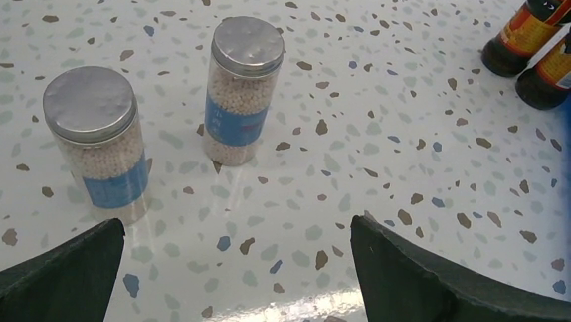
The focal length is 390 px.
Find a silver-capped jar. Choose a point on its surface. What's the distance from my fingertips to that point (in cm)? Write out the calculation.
Where the fingertips would meet: at (237, 224), depth ≈ 14.8 cm
Silver-capped jar: at (247, 47), depth ≈ 30.2 cm
Forward = object depth - fingertip depth = 30.2 - 14.8 = 15.4 cm
Right of the fingertips ≈ -0.1 cm
Down from the fingertips ≈ -11.2 cm
Total distance = √(forward² + right² + down²) = √(15.4² + (-0.1)² + (-11.2)²) = 19.0 cm
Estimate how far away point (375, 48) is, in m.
0.564
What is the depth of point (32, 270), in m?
0.093
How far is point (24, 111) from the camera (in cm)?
41.0
